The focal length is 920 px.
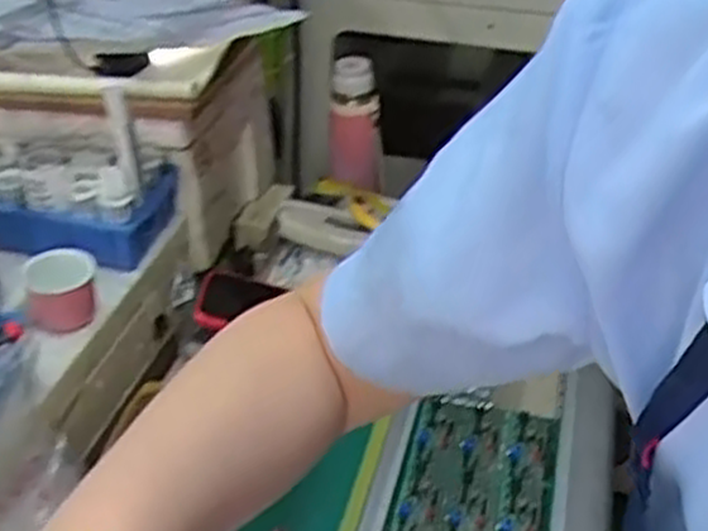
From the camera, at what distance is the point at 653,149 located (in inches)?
10.15

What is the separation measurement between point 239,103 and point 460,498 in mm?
595

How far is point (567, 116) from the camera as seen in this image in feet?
0.925

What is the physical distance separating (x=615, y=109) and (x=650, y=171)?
2.4 cm

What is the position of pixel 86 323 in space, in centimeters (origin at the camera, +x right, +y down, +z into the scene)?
(-25.4, 5.5, 88.2)

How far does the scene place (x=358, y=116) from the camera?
3.958ft

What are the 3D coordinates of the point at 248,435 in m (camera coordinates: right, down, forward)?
(-0.039, 0.063, 0.342)

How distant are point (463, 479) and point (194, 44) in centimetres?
46.9

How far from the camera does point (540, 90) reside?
292 millimetres

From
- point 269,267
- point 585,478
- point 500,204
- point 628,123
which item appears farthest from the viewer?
point 269,267

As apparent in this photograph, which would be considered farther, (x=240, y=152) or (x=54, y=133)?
(x=240, y=152)

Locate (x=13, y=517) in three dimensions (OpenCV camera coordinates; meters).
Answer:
(-0.266, 0.197, 0.726)

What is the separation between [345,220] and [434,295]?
0.716 m

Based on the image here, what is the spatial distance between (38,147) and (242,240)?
0.982 ft

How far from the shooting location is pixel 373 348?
0.369 m

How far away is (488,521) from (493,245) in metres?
0.482

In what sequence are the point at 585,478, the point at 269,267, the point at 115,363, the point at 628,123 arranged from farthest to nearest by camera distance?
the point at 269,267, the point at 115,363, the point at 585,478, the point at 628,123

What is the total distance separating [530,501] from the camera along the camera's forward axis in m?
0.758

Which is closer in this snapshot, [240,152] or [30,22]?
[30,22]

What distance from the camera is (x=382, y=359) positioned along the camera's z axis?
1.210ft

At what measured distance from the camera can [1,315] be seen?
79.4cm

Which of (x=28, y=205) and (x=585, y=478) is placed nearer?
(x=585, y=478)

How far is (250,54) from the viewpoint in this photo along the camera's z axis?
1.119 m
